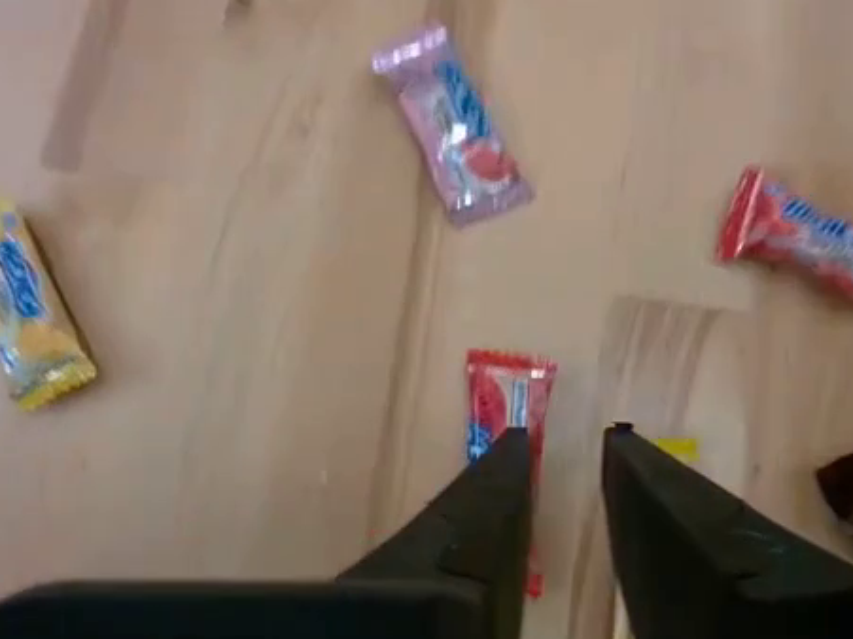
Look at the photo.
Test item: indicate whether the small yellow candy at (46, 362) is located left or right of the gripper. left
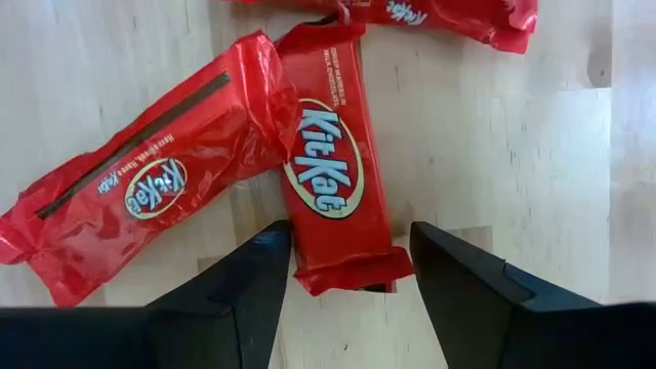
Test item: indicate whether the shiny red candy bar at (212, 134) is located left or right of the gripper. left
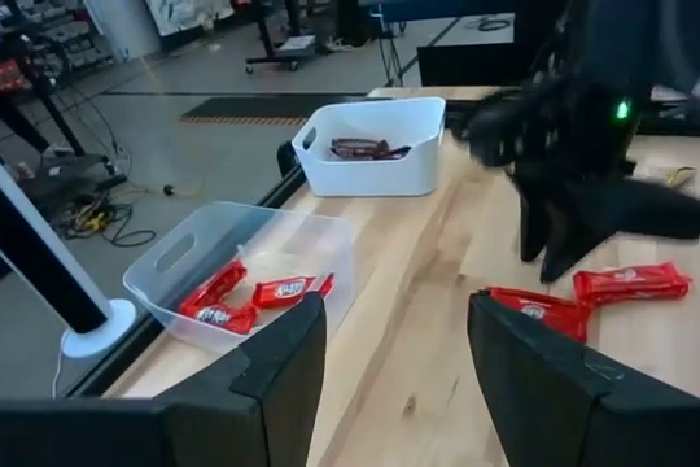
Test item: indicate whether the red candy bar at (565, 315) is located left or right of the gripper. right
